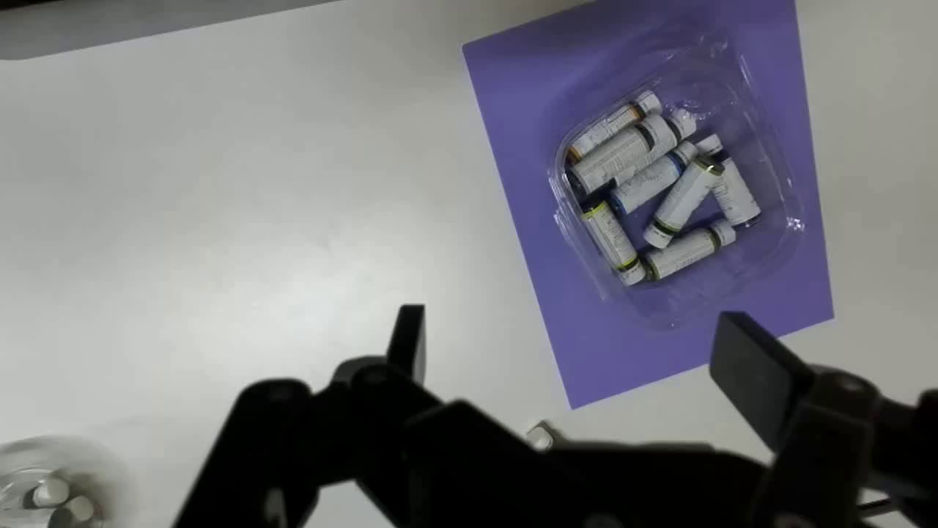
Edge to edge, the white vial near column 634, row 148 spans 1.3 inches.
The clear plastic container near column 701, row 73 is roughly 7.5 inches across.
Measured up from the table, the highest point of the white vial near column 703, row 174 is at 1.8 inches.
